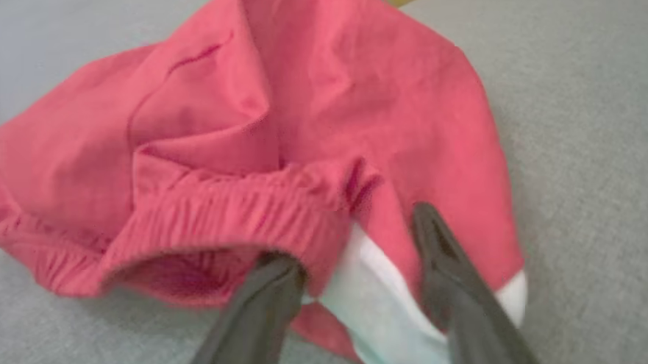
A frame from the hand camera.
Say the depth of the point at (342, 49). Use centimetres.
=> Around 15.2 centimetres
need distance the point at (54, 75) to the point at (374, 59)
Use centimetres.
=> Around 46.7 centimetres
If I drew a straight line from the point at (545, 150) to the point at (381, 15), how long would it be in centimetres?
=> Around 10.1 centimetres
Tell me the distance between the camera and the point at (545, 150). Use centimetres.
=> Around 16.4 centimetres
From where this photo was taken, how far away is the point at (538, 60) in centimetres?
=> Around 24.1 centimetres
For this image, determine the depth of the point at (374, 59). Use centimetres.
=> Around 15.2 centimetres
